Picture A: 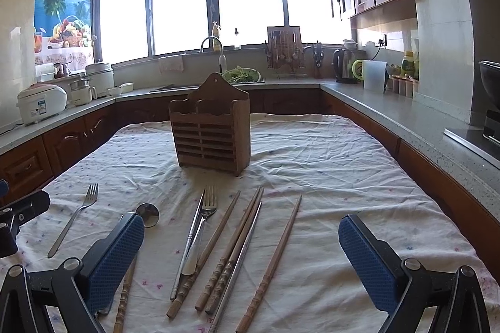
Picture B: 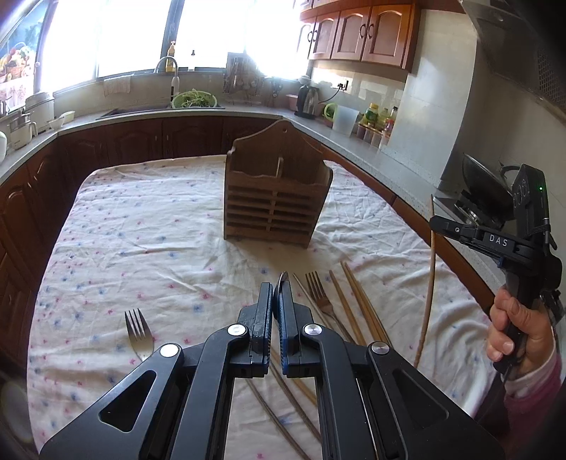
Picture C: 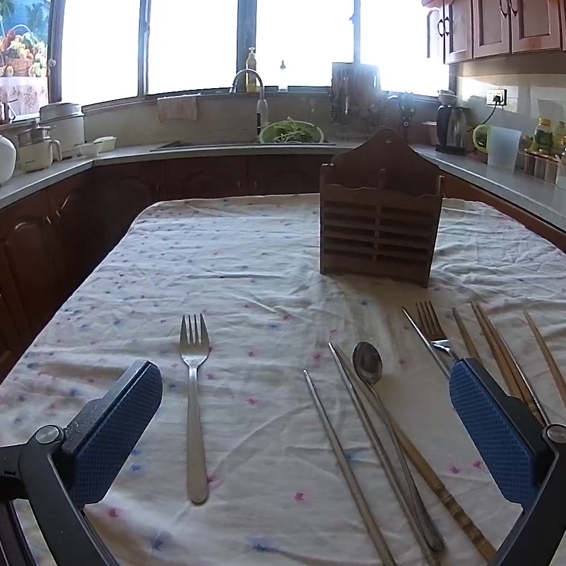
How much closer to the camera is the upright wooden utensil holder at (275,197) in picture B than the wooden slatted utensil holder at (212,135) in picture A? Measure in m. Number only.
0.123
